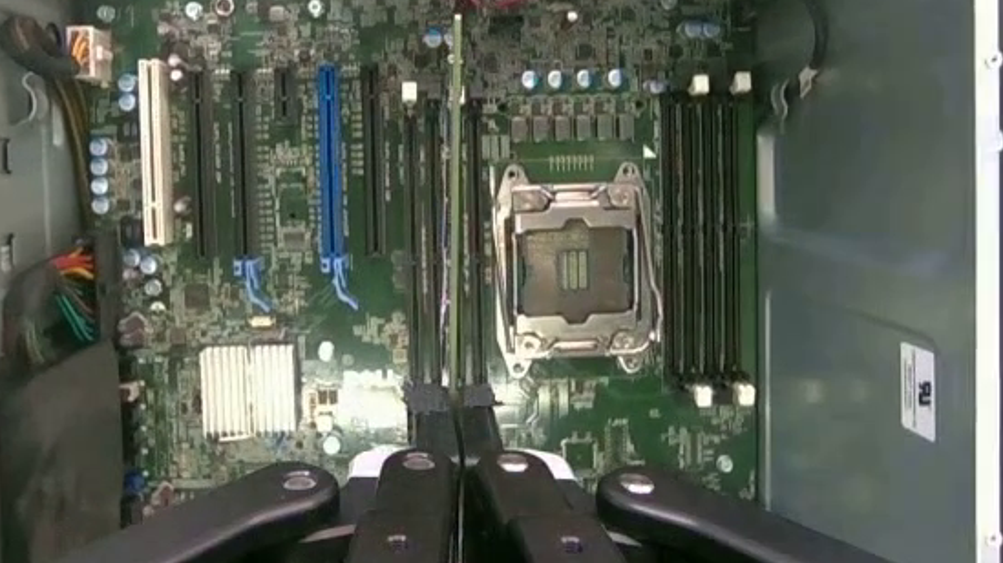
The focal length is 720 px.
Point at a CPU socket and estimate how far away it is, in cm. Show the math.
Position in the image: (578, 291)
Edge pixels: (574, 185), (578, 357)
Apparent size = √((578 − 574)² + (357 − 185)²) = 172 px
Actual size ≈ 8.3 cm
Depth = focal length × actual size / apparent size = 720 × 8.3 / 172 = 34.7 cm
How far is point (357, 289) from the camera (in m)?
0.35
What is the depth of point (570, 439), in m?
0.35
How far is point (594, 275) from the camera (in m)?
0.35
